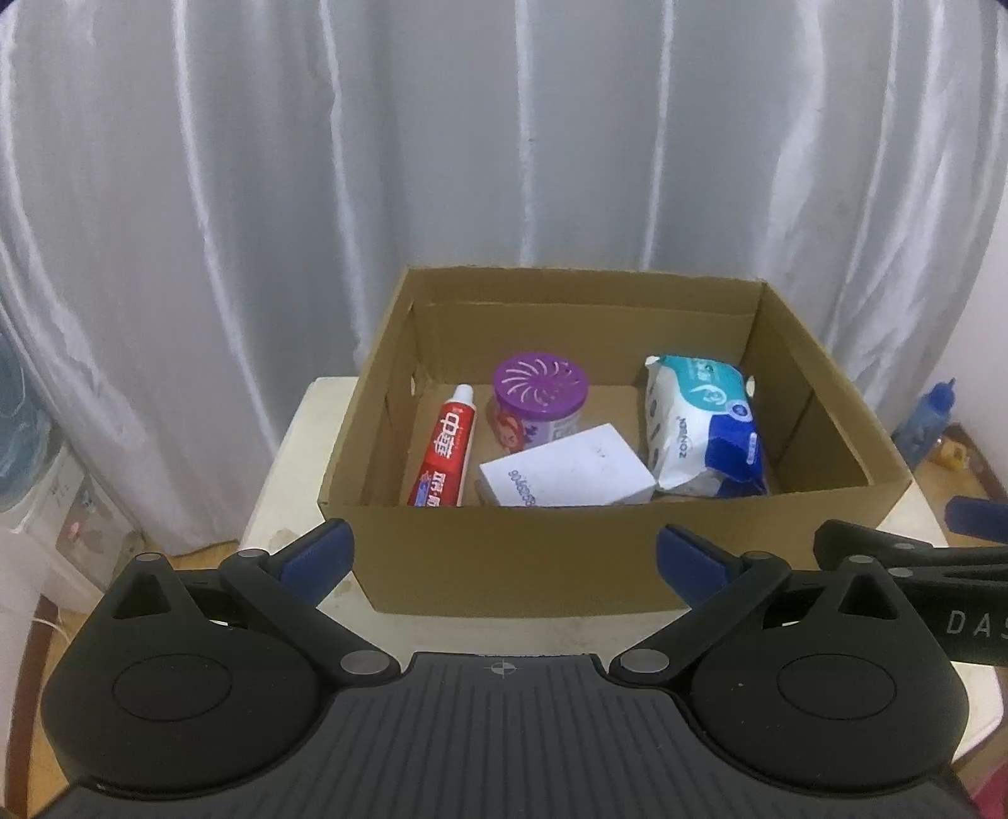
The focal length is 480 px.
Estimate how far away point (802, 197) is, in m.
0.447
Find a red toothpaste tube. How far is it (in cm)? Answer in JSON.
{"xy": [443, 456], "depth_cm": 32.0}
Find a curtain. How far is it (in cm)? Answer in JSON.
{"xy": [316, 189], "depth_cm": 48.1}
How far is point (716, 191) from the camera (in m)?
0.475
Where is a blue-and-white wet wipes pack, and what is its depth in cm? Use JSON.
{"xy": [703, 432], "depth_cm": 30.9}
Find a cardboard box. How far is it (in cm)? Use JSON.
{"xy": [504, 560], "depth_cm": 22.2}
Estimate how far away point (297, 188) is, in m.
0.468
